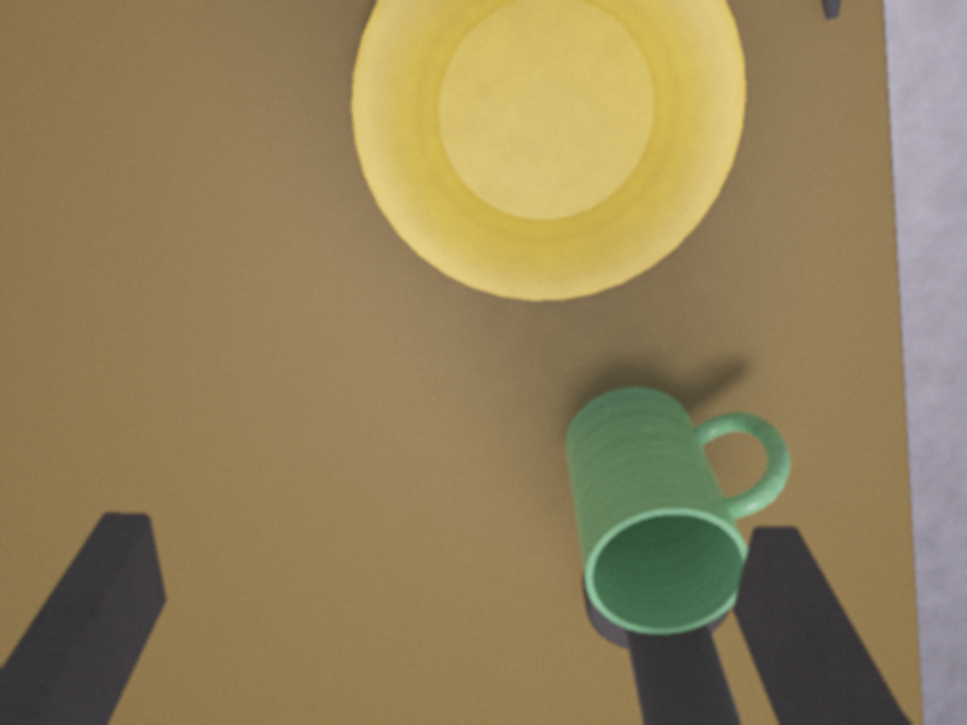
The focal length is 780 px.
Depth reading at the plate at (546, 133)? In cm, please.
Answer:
About 36.0 cm
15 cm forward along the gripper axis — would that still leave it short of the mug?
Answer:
Yes
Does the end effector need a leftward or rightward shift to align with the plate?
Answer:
Right
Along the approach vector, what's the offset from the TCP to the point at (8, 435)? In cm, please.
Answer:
About 30.0 cm
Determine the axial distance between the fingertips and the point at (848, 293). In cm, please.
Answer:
About 28.9 cm
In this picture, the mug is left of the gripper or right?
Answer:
Right
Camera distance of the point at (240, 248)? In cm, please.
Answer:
About 39.1 cm
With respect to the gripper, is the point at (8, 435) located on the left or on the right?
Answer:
Left
